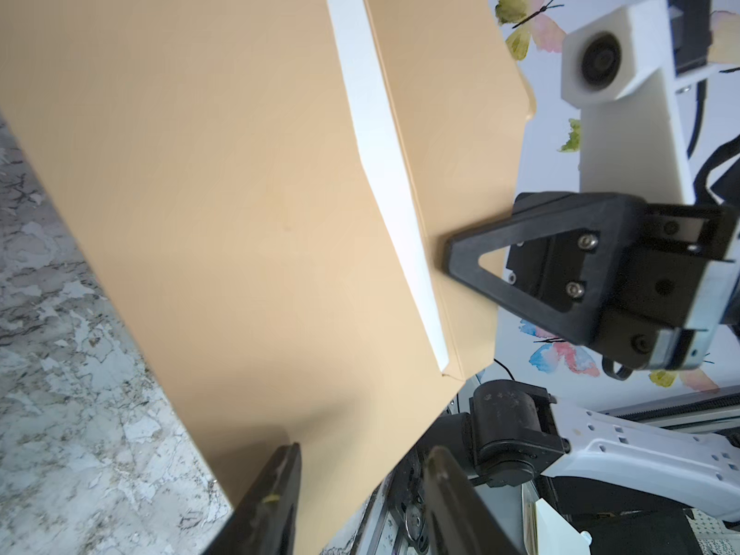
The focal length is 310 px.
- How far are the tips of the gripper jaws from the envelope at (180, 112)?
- around 9.7 cm
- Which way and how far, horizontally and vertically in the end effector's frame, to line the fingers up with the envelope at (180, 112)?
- left: 3.8 cm and up: 8.8 cm
